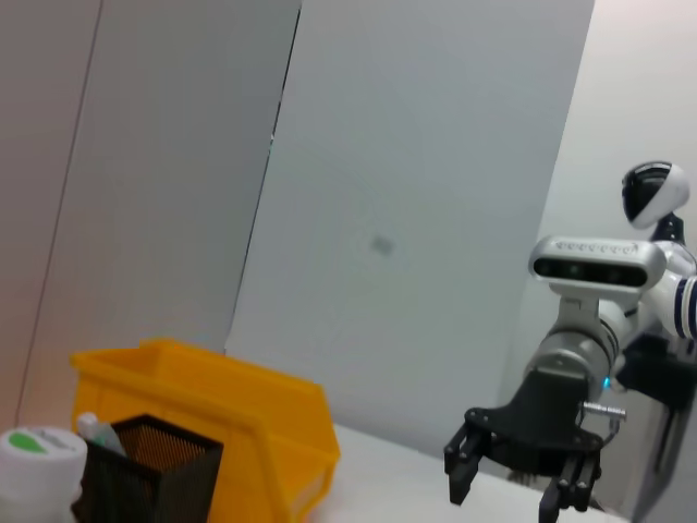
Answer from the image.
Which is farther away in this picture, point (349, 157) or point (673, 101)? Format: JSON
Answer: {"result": "point (673, 101)"}
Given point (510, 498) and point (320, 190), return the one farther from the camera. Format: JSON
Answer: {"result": "point (320, 190)"}
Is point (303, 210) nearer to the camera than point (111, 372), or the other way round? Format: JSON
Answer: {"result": "point (111, 372)"}
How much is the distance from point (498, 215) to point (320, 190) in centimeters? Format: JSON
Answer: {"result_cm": 25.2}
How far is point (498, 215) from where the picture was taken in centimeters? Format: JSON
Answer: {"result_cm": 90.9}
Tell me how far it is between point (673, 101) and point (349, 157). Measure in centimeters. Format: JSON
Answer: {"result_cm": 167.4}
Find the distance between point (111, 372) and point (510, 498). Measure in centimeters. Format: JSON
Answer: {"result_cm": 49.6}
